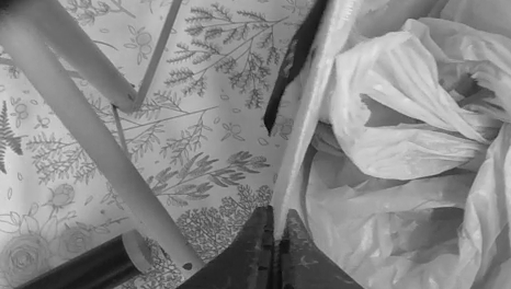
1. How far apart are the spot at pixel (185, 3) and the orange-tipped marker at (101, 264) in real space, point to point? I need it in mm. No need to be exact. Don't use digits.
two hundred twenty-seven millimetres
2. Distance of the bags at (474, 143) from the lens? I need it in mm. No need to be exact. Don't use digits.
two hundred twenty-four millimetres
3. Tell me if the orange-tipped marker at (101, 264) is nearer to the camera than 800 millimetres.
yes
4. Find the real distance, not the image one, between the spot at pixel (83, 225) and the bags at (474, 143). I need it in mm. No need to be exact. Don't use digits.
two hundred ninety-four millimetres
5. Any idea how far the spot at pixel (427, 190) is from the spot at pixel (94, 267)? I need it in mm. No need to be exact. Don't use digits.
two hundred forty millimetres
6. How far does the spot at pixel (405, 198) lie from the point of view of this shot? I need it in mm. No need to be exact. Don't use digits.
two hundred thirty-nine millimetres
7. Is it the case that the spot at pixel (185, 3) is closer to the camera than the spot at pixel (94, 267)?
no
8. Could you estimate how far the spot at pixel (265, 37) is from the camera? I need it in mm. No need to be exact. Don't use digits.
four hundred seven millimetres
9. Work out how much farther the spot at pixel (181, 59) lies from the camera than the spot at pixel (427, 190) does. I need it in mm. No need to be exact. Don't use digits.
one hundred sixty-eight millimetres
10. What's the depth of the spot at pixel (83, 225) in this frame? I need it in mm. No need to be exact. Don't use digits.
three hundred seventy-eight millimetres
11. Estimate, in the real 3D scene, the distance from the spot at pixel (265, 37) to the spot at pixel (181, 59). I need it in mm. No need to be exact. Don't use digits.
seventy-four millimetres
